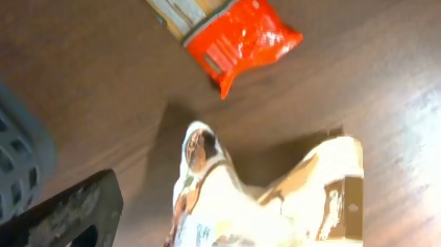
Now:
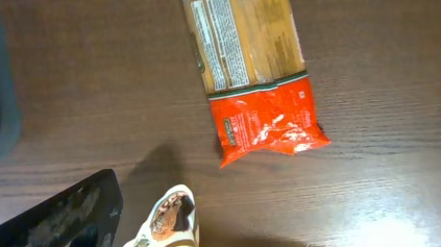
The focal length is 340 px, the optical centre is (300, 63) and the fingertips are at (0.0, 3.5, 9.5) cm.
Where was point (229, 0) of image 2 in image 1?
out of view
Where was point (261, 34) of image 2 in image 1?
out of view
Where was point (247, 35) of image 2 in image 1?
out of view
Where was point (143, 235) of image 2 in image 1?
[187, 175]
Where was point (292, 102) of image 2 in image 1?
[249, 13]
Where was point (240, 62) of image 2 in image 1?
[189, 0]
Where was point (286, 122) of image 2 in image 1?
[252, 32]
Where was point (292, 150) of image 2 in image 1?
[274, 57]
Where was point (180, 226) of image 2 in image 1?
[210, 154]
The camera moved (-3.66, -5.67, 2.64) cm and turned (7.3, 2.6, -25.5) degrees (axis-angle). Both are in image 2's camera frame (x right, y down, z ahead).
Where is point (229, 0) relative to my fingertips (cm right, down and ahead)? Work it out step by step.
Same point in image 1: out of view, so can't triangulate
Depth by eye: about 26.7 cm
Right of the camera = (x - centre x) * depth / focal length = (229 - 300) * 26.7 / 340 = -5.6 cm
Down from the camera = (y - centre y) * depth / focal length = (0 - 63) * 26.7 / 340 = -4.9 cm
Offset = (right, down, depth) - fingertips = (-5.6, -4.9, 26.7) - (0.0, 3.5, 9.5) = (-5.6, -8.4, 17.2) cm
Between the fingers? no
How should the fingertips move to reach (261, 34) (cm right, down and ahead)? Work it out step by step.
Same point in image 1: out of view, so can't triangulate
Depth by eye: about 27.1 cm
Right of the camera = (x - centre x) * depth / focal length = (261 - 300) * 27.1 / 340 = -3.1 cm
Down from the camera = (y - centre y) * depth / focal length = (34 - 63) * 27.1 / 340 = -2.3 cm
Offset = (right, down, depth) - fingertips = (-3.1, -2.3, 27.1) - (0.0, 3.5, 9.5) = (-3.1, -5.8, 17.6) cm
Between the fingers? no
